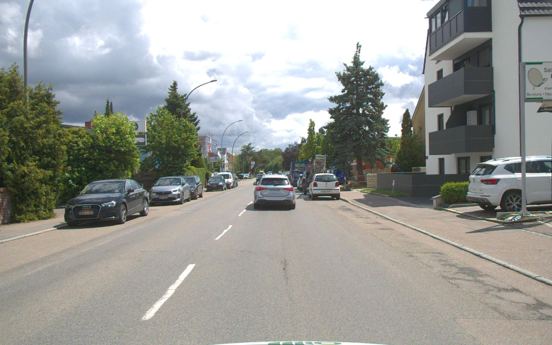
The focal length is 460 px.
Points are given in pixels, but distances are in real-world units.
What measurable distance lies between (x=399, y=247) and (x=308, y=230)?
3.51 metres

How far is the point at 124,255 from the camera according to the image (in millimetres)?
9058

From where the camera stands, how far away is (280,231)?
1272cm

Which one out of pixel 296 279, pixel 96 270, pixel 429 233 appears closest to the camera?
pixel 296 279

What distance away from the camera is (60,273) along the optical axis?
763 centimetres

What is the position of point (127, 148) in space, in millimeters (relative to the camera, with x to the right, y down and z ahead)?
(-8296, -1093, 25120)

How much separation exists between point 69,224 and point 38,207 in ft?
7.92

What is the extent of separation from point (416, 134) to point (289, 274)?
37397mm

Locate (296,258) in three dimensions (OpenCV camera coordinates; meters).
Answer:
(0.29, 1.58, 8.63)

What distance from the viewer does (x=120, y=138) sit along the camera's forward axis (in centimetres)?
2551

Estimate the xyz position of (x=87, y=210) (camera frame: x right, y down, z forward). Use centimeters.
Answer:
(-595, 119, 1434)

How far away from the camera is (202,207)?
22470 millimetres

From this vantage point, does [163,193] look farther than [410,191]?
No

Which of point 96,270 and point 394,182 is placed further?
point 394,182

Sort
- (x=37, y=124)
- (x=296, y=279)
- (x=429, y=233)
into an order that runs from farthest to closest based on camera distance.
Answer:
1. (x=37, y=124)
2. (x=429, y=233)
3. (x=296, y=279)

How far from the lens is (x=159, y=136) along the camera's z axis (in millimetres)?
41709

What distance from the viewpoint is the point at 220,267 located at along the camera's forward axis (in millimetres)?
7816

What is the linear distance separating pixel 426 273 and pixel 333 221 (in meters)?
8.10

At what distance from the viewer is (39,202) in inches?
648

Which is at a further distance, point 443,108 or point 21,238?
point 443,108

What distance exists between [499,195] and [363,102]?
30.4 metres

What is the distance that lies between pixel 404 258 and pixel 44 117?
538 inches

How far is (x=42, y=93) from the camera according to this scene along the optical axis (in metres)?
17.8
